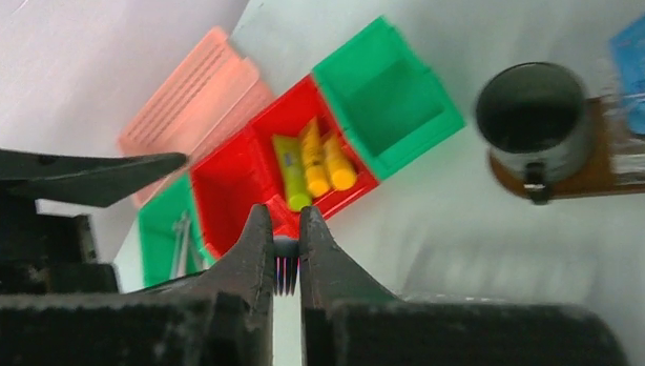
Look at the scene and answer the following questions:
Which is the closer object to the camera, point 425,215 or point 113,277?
point 113,277

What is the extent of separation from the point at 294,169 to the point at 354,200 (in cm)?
9.2

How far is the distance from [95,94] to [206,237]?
39.0 centimetres

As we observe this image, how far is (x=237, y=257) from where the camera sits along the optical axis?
9.8 cm

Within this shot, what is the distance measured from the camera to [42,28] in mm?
699

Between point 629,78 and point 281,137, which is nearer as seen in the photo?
point 629,78

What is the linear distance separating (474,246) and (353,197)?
149 millimetres

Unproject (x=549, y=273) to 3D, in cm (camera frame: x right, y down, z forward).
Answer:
(21.6, 8.6, 44.9)

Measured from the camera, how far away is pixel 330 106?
0.572 metres

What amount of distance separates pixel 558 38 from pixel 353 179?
0.943 feet

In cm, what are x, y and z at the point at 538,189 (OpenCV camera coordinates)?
(17.8, 0.5, 38.8)

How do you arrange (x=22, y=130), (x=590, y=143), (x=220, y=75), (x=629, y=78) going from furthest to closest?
(x=220, y=75)
(x=22, y=130)
(x=590, y=143)
(x=629, y=78)

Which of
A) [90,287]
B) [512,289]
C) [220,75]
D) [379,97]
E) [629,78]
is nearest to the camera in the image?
[90,287]

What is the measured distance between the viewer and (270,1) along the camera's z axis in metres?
0.883

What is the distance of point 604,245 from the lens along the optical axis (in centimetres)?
43.4

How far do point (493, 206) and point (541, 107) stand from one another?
114 mm

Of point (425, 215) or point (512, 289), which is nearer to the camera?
point (512, 289)

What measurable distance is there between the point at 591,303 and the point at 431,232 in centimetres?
16.4

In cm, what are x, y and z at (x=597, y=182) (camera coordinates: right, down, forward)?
(25.2, -0.1, 43.3)

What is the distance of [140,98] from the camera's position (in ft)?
2.780

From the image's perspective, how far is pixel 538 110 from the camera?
455 millimetres

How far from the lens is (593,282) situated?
16.84 inches

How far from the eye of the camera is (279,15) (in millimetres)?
846
